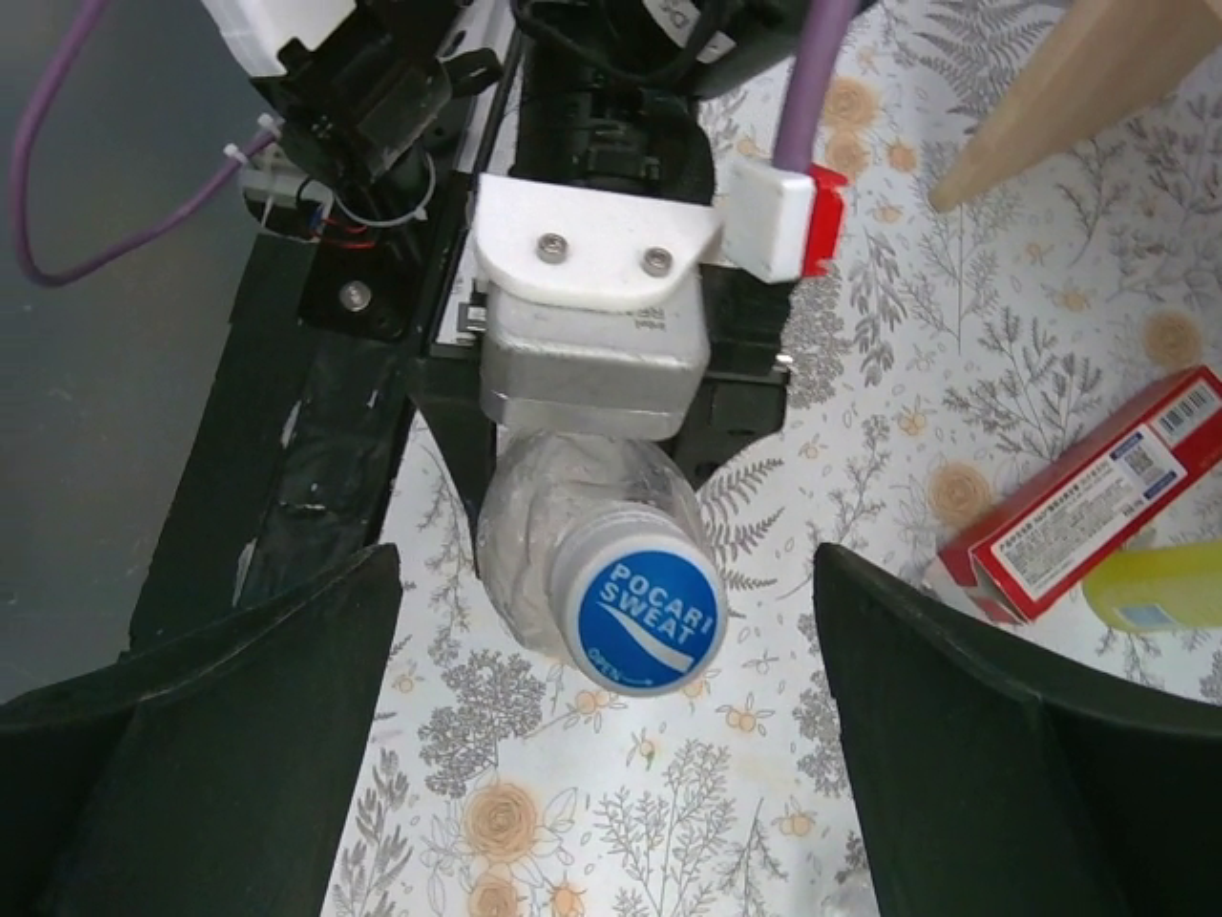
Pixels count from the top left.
If the camera may only move in a straight line, which of the yellow squeeze bottle located at <1165, 587> or the wide white cap located at <634, 591> is the longer trip to bump?
(A) the wide white cap (B) the yellow squeeze bottle
Answer: B
Moving straight at a fixed speed, which of the labelled bottle located at <600, 577> or the yellow squeeze bottle located at <1165, 587> would take the camera more seconds to touch?
(A) the labelled bottle (B) the yellow squeeze bottle
Answer: B
In the horizontal range covered by the yellow squeeze bottle located at <1165, 587> and the wide white cap located at <634, 591>, is the wide white cap located at <634, 591> at the right or left end?
(A) left (B) right
Answer: A
For the slowest grab of the yellow squeeze bottle located at <1165, 587>, should the gripper parked at the right or left edge of the picture be used?
(A) left (B) right
Answer: A
